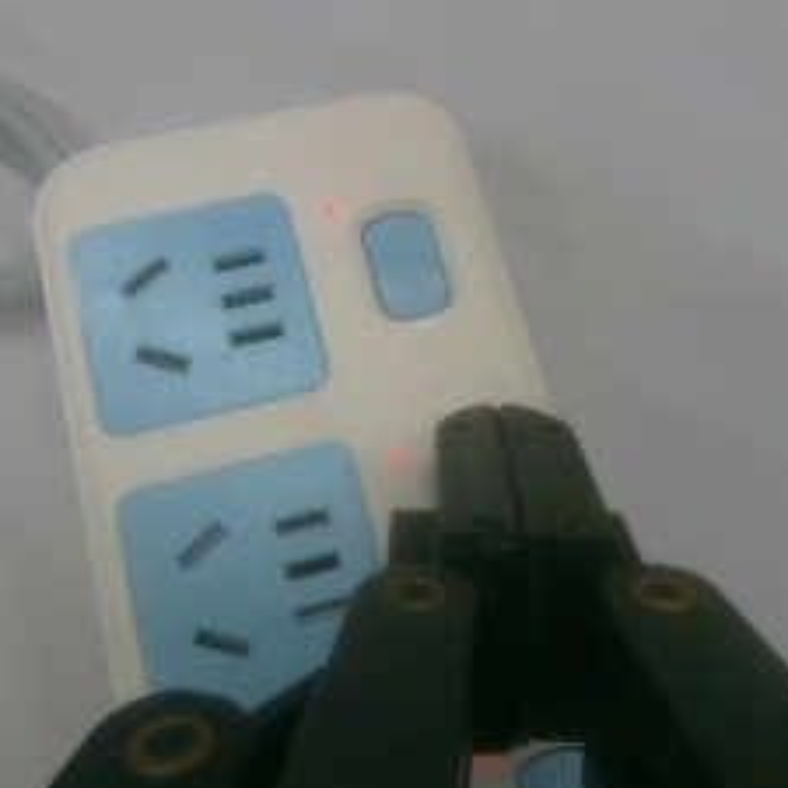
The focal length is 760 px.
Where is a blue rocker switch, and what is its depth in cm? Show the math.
Position in the image: (408, 264)
Endpoints: (374, 275), (438, 256)
Apparent span = √((438 − 374)² + (275 − 256)²) = 67 px
Physical span ≈ 1.1 cm
Distance = focal length × physical span ÷ apparent span = 760 × 1.1 ÷ 67 = 12.5 cm
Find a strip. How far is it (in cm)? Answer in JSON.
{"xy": [246, 418], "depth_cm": 11.2}
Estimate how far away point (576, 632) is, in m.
0.079
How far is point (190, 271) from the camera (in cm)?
11.7
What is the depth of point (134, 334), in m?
0.114
